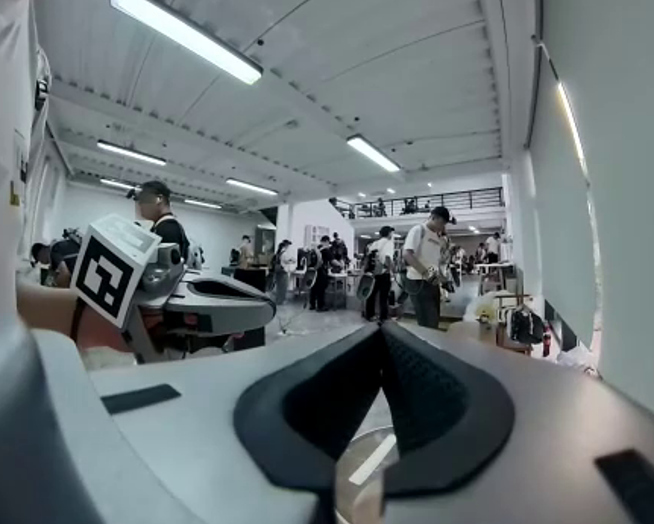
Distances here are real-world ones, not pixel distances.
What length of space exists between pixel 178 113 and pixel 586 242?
4324mm

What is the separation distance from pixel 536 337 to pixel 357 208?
13.419 feet

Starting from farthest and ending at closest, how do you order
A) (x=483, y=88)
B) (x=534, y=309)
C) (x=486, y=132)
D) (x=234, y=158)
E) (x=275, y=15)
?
(x=234, y=158), (x=486, y=132), (x=534, y=309), (x=483, y=88), (x=275, y=15)

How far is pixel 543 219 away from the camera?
166.8 centimetres

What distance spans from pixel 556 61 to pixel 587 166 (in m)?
0.68

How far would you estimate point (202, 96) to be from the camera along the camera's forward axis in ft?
7.16

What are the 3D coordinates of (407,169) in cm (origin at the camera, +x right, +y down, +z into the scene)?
(154.9, -180.1, 401.6)

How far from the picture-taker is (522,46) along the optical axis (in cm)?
71.5

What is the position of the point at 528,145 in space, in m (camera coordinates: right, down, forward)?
(2.467, -1.359, 1.854)

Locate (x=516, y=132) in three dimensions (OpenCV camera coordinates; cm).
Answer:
(213.8, -140.9, 173.5)

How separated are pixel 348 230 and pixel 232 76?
139.38 inches

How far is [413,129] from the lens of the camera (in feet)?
8.35

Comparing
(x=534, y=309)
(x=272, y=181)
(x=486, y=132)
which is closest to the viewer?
(x=534, y=309)

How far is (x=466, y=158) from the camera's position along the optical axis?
125.58 inches

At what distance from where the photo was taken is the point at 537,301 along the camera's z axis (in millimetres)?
1978

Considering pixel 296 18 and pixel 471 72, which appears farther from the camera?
pixel 471 72

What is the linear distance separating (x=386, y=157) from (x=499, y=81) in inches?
68.43

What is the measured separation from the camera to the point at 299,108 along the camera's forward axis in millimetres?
2170

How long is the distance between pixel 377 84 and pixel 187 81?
2071mm

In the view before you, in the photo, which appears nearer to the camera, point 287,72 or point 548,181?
point 548,181

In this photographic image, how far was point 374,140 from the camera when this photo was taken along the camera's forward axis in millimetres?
2995

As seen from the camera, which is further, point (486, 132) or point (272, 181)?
point (272, 181)

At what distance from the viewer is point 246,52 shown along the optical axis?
149.1cm
